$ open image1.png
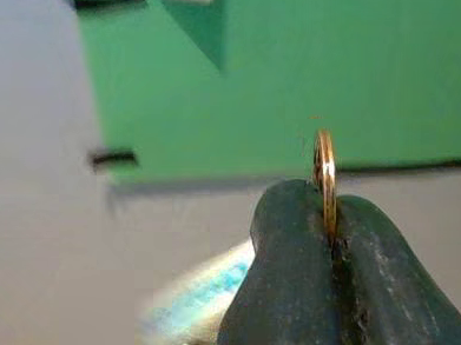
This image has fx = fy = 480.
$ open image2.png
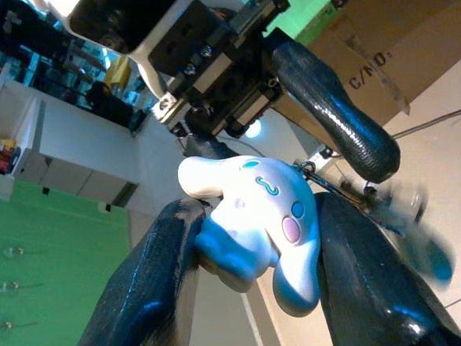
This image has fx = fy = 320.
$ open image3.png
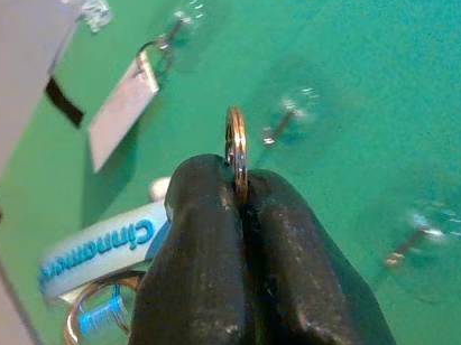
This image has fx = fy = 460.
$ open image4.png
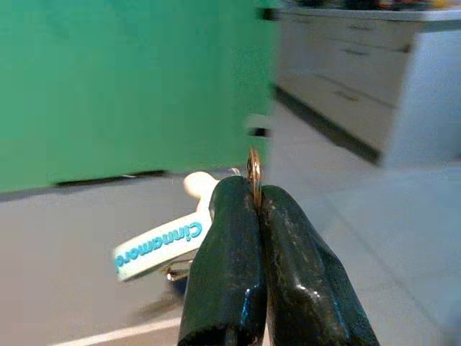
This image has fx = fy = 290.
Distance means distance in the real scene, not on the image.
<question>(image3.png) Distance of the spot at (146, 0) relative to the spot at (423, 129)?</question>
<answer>Taking depth into account, the spot at (423, 129) and the spot at (146, 0) are 183 mm apart.</answer>
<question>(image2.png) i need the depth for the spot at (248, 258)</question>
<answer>In camera coordinates, the spot at (248, 258) has a depth of 81 mm.</answer>
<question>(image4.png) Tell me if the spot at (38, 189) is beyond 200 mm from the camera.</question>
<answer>Yep.</answer>
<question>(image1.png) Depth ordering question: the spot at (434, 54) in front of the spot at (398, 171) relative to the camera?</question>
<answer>Yep.</answer>
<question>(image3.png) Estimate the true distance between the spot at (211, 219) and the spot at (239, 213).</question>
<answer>The distance separating the spot at (211, 219) and the spot at (239, 213) is roughly 12 mm.</answer>
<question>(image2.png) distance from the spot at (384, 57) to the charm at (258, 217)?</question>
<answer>Taking depth into account, the spot at (384, 57) and the charm at (258, 217) are 952 mm apart.</answer>
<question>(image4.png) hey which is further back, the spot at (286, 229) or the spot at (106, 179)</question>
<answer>Seen from the camera, of the spot at (286, 229) and the spot at (106, 179) the further one is the spot at (106, 179).</answer>
